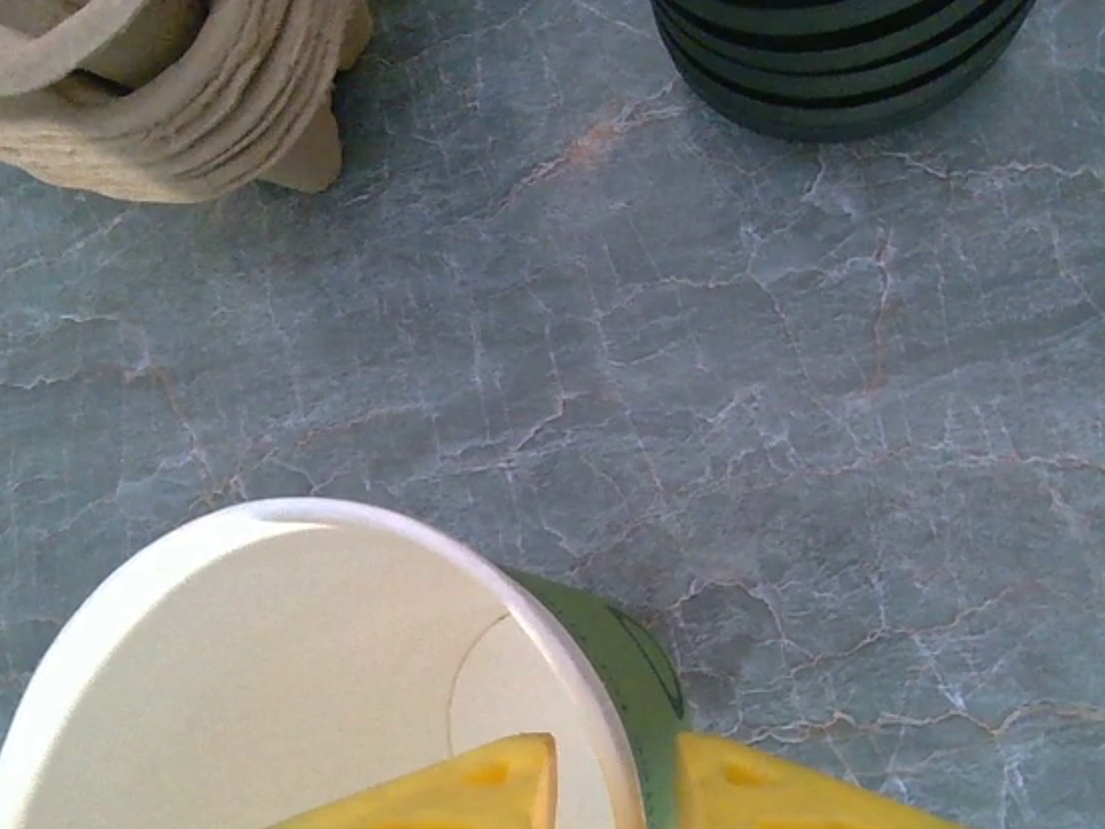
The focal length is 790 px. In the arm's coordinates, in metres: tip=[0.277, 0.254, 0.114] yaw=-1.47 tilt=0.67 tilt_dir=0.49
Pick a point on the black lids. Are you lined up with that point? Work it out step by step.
Black lids: pixel (840, 59)
Where the gripper would land, going straight down: (619, 772)
Gap right in the picture ≈ 0.031 m
Gap up in the picture ≈ 0.125 m
Picture right, in the arm's axes = (cos(yaw), sin(yaw)) = (cos(-1.47), sin(-1.47)) = (0.101, -0.995)
Picture up, in the arm's axes = (-sin(yaw), cos(yaw)) = (0.995, 0.101)
Move = gap right × picture right + gap up × picture up = 0.031 × (0.101, -0.995) + 0.125 × (0.995, 0.101) = (0.128, -0.018) m
New position = tip + move = (0.277, 0.254) + (0.128, -0.018) = (0.405, 0.236) m
Distance to move = √(0.128² + (-0.018)²) = 0.129 m
Lined up (within 0.02 m)? 0.129 ≥ 0.02, so no
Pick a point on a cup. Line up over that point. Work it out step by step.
Cup: pixel (266, 765)
Where the gripper would land, going straight down: (619, 772)
Gap right in the picture ≈ -0.068 m
Gap up in the picture ≈ -0.007 m
Picture right, in the arm's axes = (cos(yaw), sin(yaw)) = (cos(-1.47), sin(-1.47)) = (0.101, -0.995)
Picture up, in the arm's axes = (-sin(yaw), cos(yaw)) = (0.995, 0.101)
Move = gap right × picture right + gap up × picture up = -0.068 × (0.101, -0.995) + (-0.007) × (0.995, 0.101) = (-0.014, 0.067) m
New position = tip + move = (0.277, 0.254) + (-0.014, 0.067) = (0.263, 0.321) m
Distance to move = √((-0.014)² + 0.067²) = 0.068 m
Lined up already (within 0.02 m)? 0.068 ≥ 0.02, so no
